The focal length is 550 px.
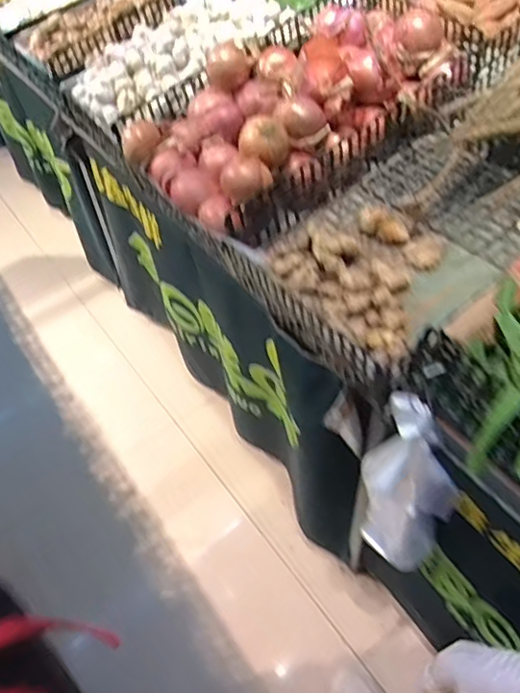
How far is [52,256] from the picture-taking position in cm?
213.9

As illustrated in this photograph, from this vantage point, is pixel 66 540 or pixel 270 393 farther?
pixel 66 540

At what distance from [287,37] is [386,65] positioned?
0.393 metres

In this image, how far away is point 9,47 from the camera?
153.5 cm

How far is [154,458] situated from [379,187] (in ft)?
3.215

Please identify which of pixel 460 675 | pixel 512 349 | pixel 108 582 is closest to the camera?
pixel 460 675

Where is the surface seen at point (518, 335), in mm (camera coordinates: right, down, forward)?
(310, -13, 658)

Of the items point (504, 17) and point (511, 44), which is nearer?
point (511, 44)

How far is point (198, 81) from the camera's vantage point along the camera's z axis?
3.838 ft

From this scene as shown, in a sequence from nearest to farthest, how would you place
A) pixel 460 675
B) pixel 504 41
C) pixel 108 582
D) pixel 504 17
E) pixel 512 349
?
pixel 460 675, pixel 512 349, pixel 504 41, pixel 504 17, pixel 108 582

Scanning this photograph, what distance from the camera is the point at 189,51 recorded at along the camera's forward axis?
1226mm

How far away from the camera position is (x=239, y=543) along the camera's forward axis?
55.14 inches

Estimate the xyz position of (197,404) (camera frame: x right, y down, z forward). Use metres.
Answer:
(-0.189, 0.174, 1.652)

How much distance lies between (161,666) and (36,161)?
182.7 centimetres

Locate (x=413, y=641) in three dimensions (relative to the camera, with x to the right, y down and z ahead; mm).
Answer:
(341, 654, 1208)

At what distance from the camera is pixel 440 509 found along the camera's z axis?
2.569ft

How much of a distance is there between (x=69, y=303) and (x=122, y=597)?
1.072 meters

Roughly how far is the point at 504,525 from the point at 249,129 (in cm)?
71.3

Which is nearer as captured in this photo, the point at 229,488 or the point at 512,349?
the point at 512,349

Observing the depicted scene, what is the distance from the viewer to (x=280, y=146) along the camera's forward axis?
0.914 meters

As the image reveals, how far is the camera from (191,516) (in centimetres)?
145.7

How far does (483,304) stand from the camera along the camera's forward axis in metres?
0.677

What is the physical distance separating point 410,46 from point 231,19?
1.474 feet
